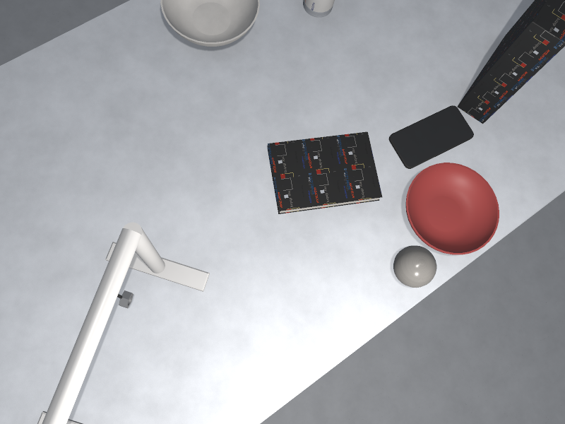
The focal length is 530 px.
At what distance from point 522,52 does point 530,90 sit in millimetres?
242

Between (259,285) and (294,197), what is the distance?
0.508 feet

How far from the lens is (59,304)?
0.815 metres

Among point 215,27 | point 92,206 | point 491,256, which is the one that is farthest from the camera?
point 491,256

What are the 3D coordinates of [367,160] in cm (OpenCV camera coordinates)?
(14.5, -8.7, 90.7)

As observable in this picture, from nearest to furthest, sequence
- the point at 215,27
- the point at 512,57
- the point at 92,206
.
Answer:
the point at 512,57 < the point at 92,206 < the point at 215,27

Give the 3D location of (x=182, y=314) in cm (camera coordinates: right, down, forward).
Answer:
(-15.5, 15.9, 82.8)

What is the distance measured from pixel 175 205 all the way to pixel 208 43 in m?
0.281

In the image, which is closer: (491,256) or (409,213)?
(409,213)

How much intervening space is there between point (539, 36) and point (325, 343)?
0.543 m

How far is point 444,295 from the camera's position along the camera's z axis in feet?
5.579

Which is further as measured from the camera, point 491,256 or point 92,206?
point 491,256

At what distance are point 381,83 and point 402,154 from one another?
0.143 m

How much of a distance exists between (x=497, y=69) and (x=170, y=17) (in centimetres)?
55.5

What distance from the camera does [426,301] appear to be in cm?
168.9

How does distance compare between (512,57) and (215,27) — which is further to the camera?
(215,27)

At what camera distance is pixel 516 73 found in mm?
823

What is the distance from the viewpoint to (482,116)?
0.951m

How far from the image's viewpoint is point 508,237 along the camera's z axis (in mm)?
1775

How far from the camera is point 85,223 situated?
0.852 meters

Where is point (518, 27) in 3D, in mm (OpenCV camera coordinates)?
(385, -301, 871)

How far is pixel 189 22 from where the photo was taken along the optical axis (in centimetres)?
96.4

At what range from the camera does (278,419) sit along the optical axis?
5.095 feet
